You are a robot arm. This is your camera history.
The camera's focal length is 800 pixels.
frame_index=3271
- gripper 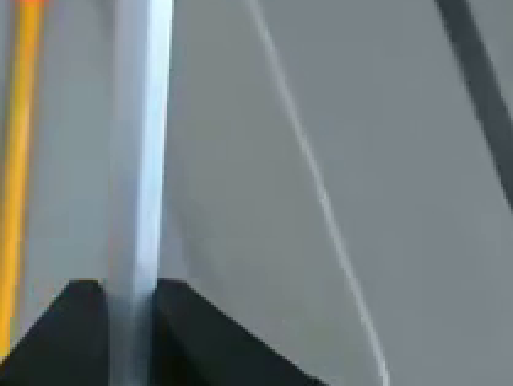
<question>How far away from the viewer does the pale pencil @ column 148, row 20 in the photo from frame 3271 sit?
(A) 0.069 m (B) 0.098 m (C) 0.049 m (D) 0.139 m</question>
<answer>B</answer>
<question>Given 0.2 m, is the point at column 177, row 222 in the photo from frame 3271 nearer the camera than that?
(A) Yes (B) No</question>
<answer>B</answer>
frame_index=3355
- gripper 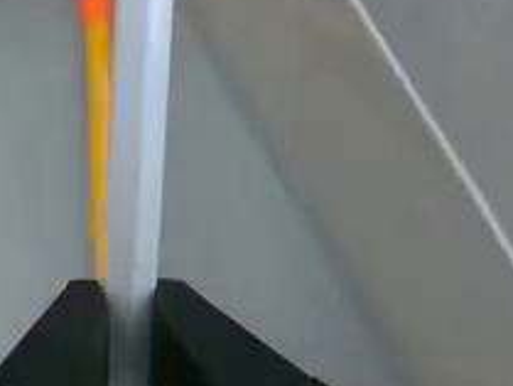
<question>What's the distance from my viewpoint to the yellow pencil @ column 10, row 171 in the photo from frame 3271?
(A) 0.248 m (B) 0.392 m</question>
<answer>A</answer>
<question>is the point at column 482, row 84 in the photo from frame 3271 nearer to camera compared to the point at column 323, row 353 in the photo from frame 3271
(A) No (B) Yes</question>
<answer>A</answer>
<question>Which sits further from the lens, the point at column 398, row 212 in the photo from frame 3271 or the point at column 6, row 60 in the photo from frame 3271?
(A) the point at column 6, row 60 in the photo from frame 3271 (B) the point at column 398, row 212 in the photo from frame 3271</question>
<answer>B</answer>
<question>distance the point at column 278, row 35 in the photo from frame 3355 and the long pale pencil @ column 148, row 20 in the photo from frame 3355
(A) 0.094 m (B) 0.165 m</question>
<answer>A</answer>
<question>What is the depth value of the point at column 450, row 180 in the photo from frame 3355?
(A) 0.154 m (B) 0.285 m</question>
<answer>A</answer>
